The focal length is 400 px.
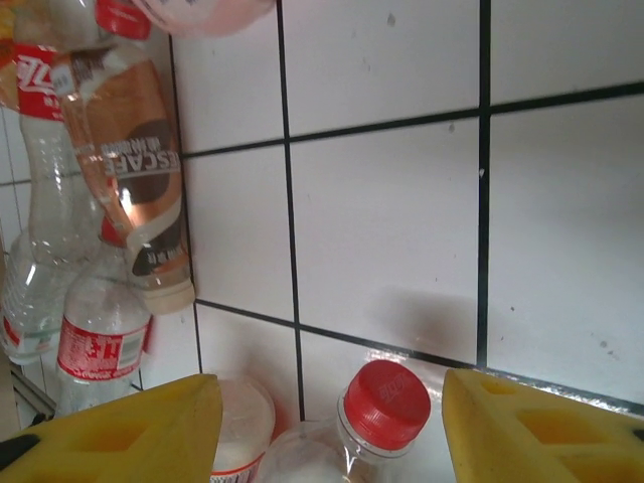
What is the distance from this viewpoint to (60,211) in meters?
0.308

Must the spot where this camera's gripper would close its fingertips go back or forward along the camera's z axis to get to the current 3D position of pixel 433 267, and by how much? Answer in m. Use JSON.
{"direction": "forward", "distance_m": 0.072}

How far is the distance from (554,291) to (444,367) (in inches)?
2.19

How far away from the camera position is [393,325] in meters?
0.181

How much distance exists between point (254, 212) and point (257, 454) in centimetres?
13.0

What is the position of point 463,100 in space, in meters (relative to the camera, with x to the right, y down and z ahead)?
(0.053, -0.054, 0.148)

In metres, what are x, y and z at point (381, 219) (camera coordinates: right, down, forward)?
(0.027, -0.012, 0.177)

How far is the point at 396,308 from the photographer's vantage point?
179 millimetres

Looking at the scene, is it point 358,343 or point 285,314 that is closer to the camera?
point 358,343

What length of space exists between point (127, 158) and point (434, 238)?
177mm

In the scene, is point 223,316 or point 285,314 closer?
point 285,314

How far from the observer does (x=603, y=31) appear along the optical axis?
119 mm

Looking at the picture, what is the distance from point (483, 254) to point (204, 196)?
177 mm

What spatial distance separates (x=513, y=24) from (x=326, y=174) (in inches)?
3.75

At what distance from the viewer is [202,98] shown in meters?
0.245

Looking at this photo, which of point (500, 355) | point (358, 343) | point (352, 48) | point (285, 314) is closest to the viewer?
point (500, 355)

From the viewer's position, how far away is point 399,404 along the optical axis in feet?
0.455

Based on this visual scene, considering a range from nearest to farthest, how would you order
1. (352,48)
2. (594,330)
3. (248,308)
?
(594,330) → (352,48) → (248,308)

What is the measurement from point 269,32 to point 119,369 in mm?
269

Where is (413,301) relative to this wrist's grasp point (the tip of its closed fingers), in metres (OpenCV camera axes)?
(0.038, -0.010, 0.080)

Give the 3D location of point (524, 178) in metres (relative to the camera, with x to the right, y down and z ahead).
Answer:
(0.071, -0.024, 0.138)

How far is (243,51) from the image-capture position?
0.713 ft

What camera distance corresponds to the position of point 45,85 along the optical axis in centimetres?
26.2

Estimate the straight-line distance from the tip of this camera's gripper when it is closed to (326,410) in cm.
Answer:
13.4

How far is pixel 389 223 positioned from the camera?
175 mm

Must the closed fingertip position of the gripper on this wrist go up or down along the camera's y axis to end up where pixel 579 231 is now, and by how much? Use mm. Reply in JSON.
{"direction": "up", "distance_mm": 39}

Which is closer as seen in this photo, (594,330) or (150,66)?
(594,330)
